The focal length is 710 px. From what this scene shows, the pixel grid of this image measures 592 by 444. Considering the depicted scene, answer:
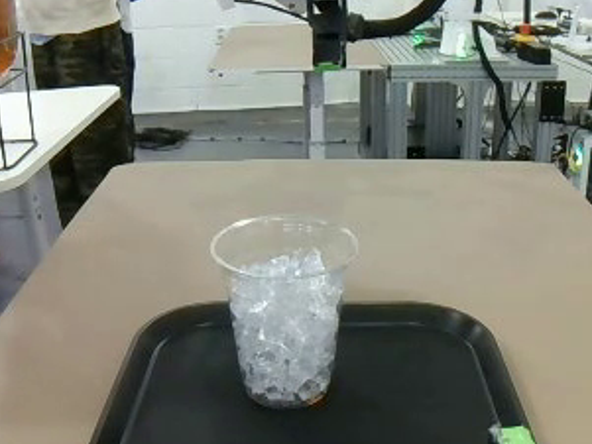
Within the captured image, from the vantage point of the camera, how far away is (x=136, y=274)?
640 mm

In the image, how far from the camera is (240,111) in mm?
3934

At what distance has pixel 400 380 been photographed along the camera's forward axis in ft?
1.595

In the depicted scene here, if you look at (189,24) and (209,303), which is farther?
(189,24)

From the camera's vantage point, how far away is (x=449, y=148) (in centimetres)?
273.4

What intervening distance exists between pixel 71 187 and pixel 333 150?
148.7 centimetres

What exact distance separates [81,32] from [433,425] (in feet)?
6.532

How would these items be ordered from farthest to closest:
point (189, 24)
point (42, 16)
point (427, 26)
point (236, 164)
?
1. point (189, 24)
2. point (427, 26)
3. point (42, 16)
4. point (236, 164)

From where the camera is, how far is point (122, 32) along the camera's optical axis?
2238mm

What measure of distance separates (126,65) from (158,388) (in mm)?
2025

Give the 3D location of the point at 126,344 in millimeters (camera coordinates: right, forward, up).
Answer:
(-130, 532, -94)

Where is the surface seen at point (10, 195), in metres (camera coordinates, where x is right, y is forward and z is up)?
(-0.426, 1.009, 0.041)

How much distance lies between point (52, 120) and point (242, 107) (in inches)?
112.00

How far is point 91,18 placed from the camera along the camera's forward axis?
2118mm

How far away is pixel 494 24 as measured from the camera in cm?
258.4

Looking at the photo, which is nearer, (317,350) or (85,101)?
(317,350)

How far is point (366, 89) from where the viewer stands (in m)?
2.854

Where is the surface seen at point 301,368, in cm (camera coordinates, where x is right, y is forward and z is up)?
(0.4, 44.2, -9.2)

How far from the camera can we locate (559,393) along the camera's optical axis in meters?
0.463

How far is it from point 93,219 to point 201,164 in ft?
0.654

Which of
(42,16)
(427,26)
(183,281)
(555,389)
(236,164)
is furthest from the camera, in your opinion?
(427,26)

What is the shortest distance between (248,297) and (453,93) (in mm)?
2379

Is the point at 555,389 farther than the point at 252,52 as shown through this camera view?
No
